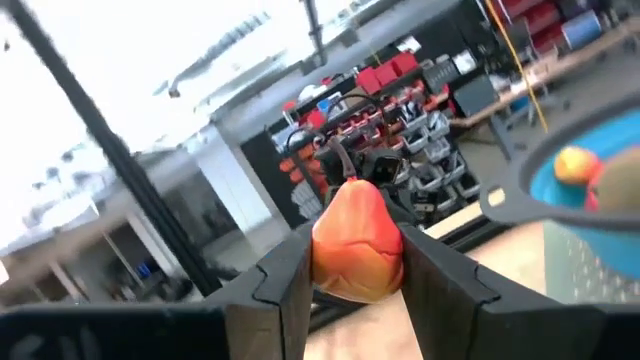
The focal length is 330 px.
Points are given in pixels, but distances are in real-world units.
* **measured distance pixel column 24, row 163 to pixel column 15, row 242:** 1.31 m.
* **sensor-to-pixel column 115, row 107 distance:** 3.97 m.
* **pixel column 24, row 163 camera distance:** 3.71 m.
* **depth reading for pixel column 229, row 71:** 4.23 m.
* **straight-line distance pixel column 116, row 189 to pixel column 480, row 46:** 5.28 m.
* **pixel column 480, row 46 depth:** 4.26 m.
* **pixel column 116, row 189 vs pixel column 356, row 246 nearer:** Pixel column 356, row 246.
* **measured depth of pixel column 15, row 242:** 4.25 m.
